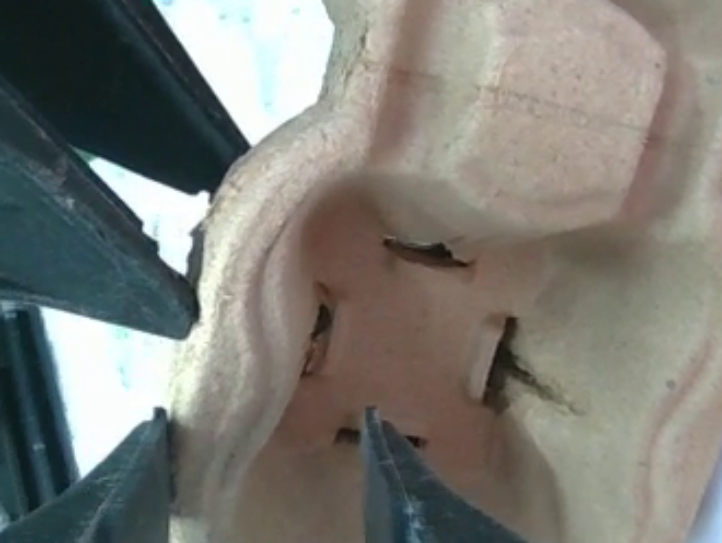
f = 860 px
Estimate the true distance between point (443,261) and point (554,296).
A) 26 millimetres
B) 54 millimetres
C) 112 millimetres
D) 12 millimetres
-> A
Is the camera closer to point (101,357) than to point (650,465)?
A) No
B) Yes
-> A
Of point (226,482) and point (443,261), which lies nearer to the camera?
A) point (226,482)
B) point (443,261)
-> A
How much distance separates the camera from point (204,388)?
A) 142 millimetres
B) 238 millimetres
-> A
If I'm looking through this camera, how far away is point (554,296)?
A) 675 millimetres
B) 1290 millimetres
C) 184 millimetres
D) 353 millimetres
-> C
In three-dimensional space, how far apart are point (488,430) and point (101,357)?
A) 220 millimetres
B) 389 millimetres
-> A
